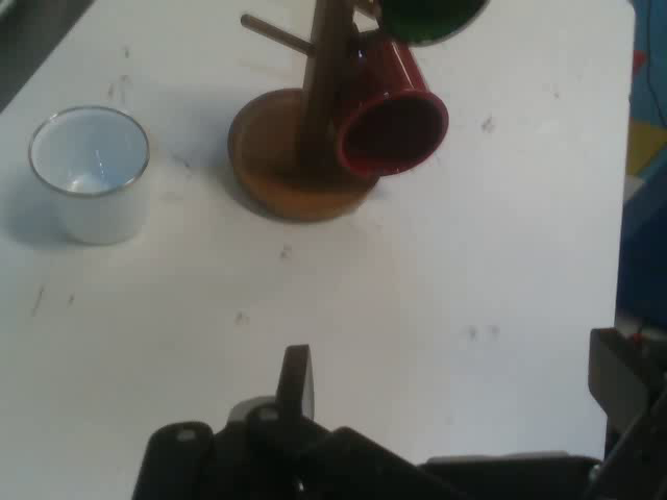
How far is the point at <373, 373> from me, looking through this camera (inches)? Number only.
20.4

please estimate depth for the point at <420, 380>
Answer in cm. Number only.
52.3

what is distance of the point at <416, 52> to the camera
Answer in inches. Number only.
28.2

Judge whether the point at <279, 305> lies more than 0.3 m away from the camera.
Yes

